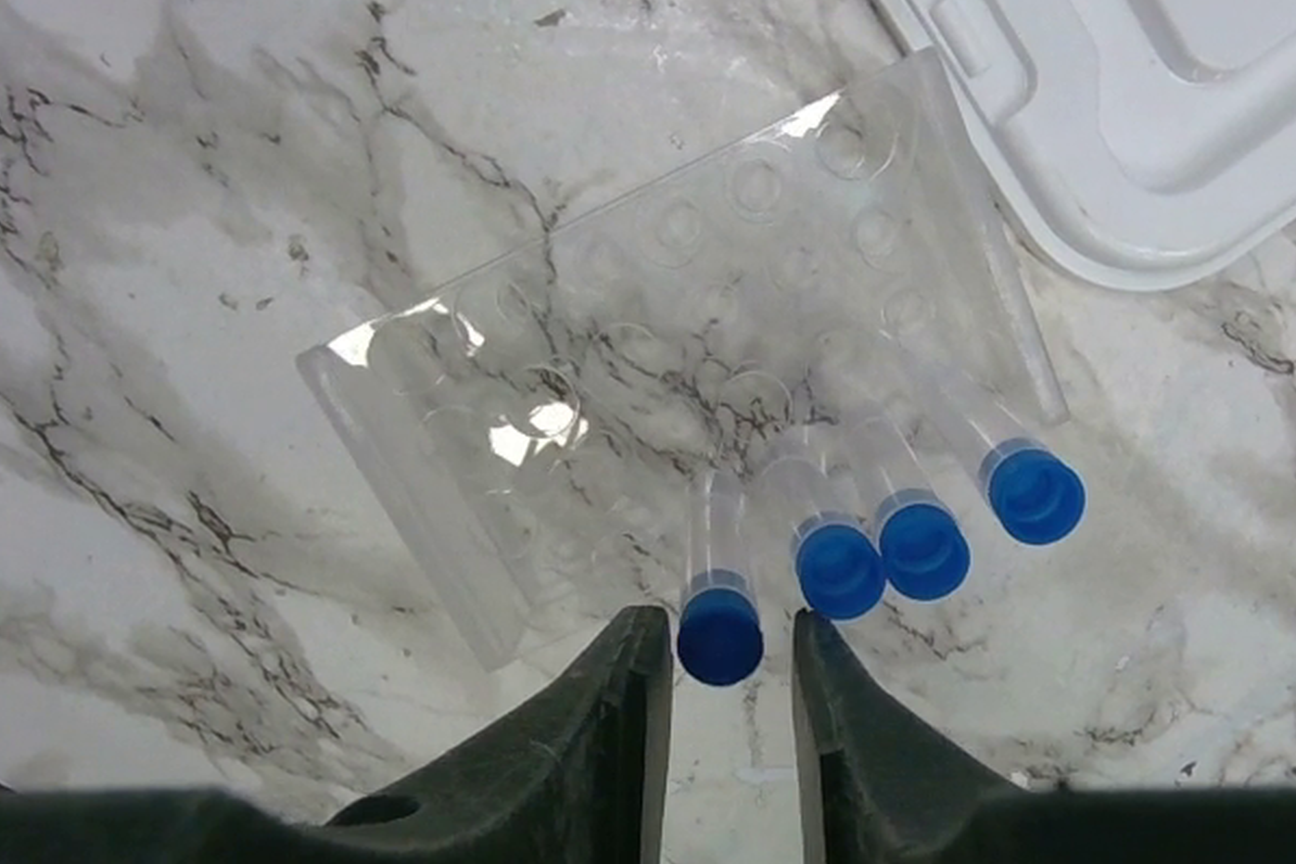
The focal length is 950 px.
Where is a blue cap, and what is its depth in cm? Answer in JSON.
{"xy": [721, 639], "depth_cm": 14.1}
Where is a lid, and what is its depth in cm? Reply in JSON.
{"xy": [1175, 103], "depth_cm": 18.9}
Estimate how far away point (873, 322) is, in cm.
21.4
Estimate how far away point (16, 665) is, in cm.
23.6
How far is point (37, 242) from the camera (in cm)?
20.5
